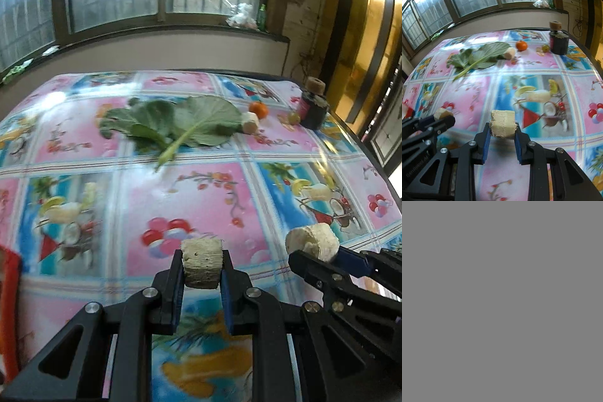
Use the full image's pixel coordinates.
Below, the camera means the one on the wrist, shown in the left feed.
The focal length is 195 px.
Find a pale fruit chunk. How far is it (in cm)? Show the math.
Position in the image: (202, 263)
Edges: (182, 260), (222, 260)
Size in the image = 222 - 182 = 40 px
Real size ≈ 2.3 cm
Distance = focal length * real size / size in the image = 195 * 2.3 / 40 = 11.2 cm
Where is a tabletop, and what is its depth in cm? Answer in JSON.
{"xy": [204, 194], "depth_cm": 19.3}
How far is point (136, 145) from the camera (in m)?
0.22
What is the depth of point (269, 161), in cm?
22.8
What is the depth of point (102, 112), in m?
0.23
